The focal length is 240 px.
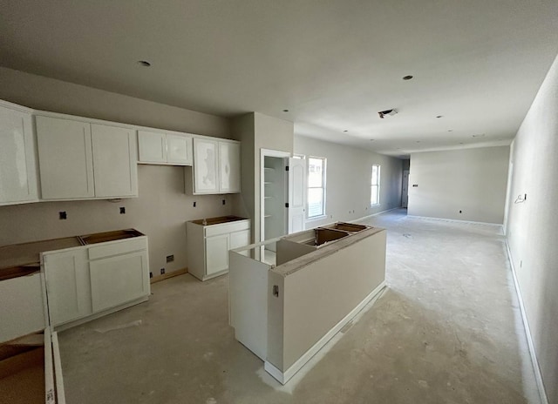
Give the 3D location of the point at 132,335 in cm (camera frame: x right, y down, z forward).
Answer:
(-148, 136, 238)

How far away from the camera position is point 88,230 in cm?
298

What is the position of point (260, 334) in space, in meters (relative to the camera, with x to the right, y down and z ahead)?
(-0.16, 1.17, 2.06)

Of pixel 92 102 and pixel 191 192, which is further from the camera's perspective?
pixel 191 192

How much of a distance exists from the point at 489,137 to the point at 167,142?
766 centimetres

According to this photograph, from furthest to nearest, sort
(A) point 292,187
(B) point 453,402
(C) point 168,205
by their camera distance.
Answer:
1. (A) point 292,187
2. (C) point 168,205
3. (B) point 453,402

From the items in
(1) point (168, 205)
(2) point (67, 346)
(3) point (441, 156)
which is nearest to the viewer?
(2) point (67, 346)

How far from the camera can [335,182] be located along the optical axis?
739cm

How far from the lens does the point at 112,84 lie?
111 inches

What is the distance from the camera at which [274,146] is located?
14.4ft

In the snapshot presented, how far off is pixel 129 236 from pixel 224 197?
1712mm

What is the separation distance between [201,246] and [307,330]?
2.20m

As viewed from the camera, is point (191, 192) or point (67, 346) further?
point (191, 192)

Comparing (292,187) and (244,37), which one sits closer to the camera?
(244,37)

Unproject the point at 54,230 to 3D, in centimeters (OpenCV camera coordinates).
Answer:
(-262, 33, 274)

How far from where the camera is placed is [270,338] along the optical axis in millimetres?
1884

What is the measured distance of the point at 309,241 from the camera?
10.4 feet

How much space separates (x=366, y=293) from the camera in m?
2.98

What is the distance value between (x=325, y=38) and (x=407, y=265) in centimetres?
402

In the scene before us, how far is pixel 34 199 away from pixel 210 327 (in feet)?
7.30

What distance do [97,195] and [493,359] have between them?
4381 millimetres

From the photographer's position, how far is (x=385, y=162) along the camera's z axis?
10.6 meters

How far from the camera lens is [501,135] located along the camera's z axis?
5.89 meters
